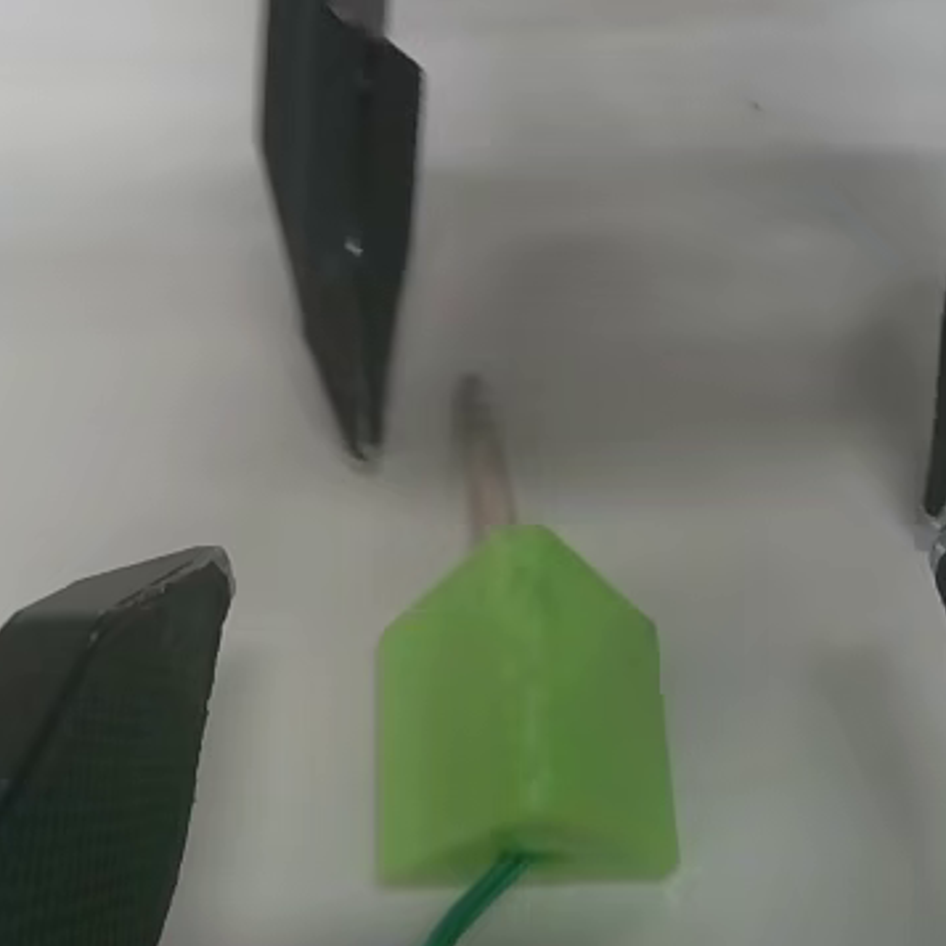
[request] Give your best guess for how wide the lime block is.
[reply] 3.0 cm
